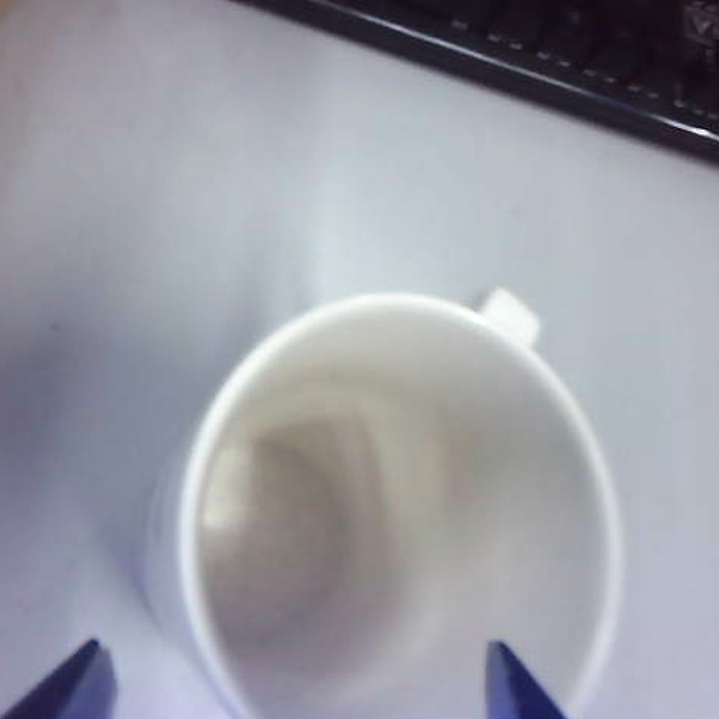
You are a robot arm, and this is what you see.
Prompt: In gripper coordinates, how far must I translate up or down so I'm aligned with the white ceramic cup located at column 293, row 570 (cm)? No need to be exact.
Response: 9 centimetres down

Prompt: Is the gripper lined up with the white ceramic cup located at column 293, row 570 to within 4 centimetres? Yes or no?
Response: No

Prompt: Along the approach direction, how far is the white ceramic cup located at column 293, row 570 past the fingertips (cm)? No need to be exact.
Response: ~11 centimetres

